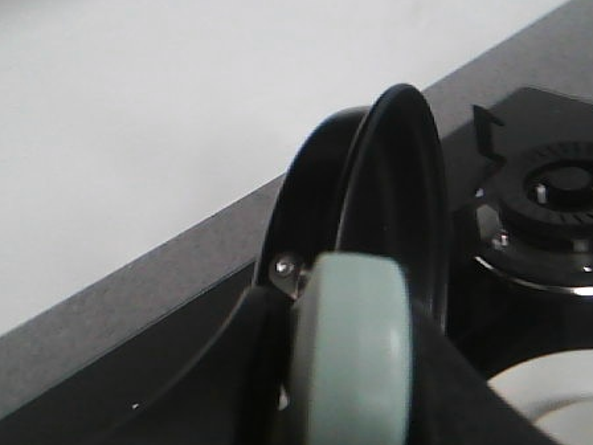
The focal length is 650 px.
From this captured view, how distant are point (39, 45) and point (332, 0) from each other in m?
0.27

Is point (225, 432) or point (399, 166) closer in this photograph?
point (225, 432)

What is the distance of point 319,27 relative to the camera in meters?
0.62

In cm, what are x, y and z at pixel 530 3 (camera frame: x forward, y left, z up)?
(77.8, -28.9, 27.1)

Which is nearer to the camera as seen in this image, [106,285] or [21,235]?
[21,235]

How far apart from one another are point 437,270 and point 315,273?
21.2 centimetres

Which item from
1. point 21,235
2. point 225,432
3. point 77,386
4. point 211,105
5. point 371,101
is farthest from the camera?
point 371,101

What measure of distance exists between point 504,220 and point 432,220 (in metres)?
0.23

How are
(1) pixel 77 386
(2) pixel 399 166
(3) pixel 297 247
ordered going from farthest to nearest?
(1) pixel 77 386 → (2) pixel 399 166 → (3) pixel 297 247

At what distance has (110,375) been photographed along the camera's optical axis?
20.16 inches

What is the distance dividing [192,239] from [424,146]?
0.40m

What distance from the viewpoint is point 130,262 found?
2.023 ft

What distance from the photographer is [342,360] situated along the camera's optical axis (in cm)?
8.9

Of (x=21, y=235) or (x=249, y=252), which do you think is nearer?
(x=21, y=235)

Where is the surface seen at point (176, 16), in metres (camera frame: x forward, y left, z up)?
(0.543, 0.100, 0.172)

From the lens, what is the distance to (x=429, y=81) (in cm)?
73.5

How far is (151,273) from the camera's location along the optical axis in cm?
60.9

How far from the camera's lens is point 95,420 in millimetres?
478

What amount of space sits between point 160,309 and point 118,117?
16.5 cm

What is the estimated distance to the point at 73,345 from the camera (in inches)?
21.71

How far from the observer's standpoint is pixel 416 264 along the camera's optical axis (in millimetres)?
296

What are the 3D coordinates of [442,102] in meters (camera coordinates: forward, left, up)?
(0.727, -0.167, 0.137)

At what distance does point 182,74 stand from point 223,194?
0.419ft
